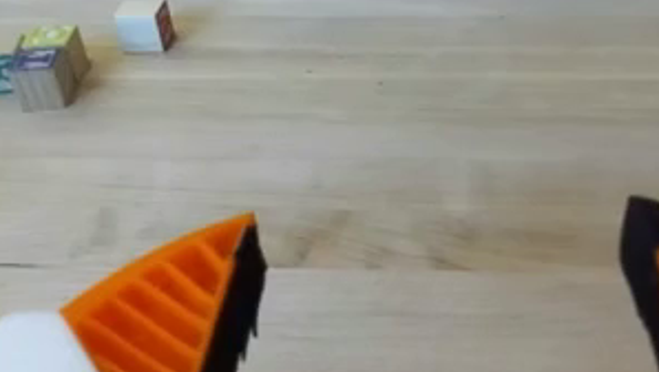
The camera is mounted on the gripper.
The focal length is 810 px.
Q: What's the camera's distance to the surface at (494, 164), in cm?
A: 44.9cm
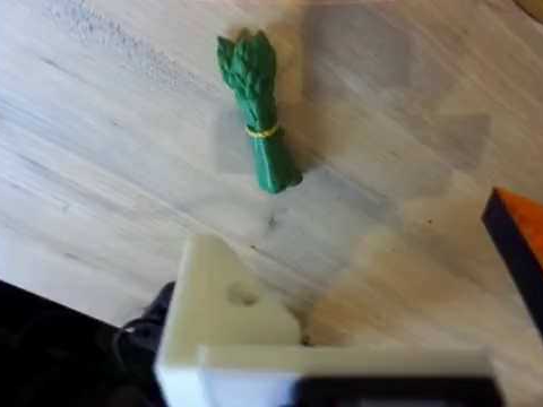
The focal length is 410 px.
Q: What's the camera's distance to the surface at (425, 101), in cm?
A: 25.7cm
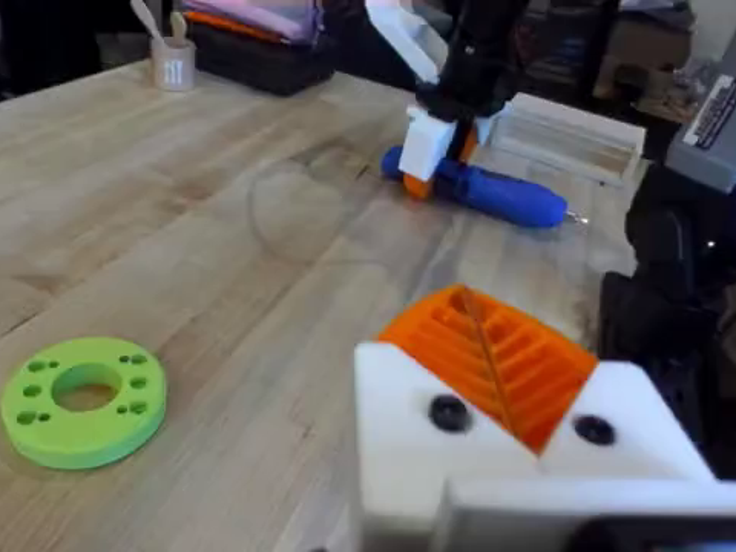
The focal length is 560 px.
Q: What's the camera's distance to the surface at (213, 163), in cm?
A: 59.8cm
